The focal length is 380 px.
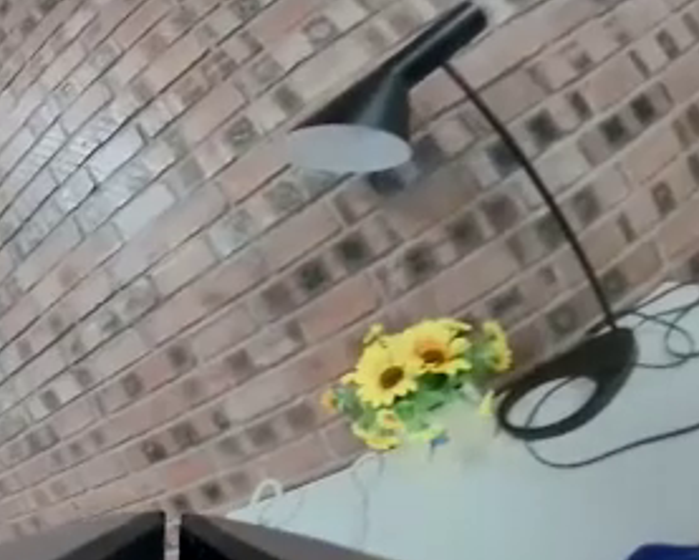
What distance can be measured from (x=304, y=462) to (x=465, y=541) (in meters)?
0.309

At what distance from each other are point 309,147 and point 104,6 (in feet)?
1.754

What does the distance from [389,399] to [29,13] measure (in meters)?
0.988

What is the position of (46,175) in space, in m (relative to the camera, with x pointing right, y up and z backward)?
(-0.536, 0.218, -0.546)

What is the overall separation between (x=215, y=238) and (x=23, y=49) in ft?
1.999

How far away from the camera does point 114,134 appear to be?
0.550m

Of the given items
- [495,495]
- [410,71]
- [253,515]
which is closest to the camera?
[495,495]

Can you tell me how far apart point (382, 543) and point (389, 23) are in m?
0.684

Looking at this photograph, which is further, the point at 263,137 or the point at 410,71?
the point at 263,137

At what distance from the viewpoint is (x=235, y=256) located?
564 millimetres

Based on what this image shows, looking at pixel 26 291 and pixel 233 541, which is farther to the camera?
pixel 26 291

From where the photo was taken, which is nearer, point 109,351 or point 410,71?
point 410,71

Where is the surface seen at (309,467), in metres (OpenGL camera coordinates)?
(-0.048, -0.298, -0.580)

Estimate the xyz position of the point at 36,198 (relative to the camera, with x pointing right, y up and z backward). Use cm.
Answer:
(-56.4, 17.7, -54.6)

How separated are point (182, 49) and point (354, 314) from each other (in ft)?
1.669

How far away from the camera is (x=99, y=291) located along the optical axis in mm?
556

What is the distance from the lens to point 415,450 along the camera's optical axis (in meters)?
0.480

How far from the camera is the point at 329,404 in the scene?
53.7cm

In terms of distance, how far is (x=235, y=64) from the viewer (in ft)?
1.819

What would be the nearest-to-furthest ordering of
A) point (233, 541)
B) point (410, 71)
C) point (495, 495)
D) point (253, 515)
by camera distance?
point (233, 541) < point (495, 495) < point (410, 71) < point (253, 515)

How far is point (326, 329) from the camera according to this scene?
57.3 centimetres

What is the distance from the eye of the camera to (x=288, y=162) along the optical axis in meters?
0.562

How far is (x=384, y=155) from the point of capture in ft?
1.542
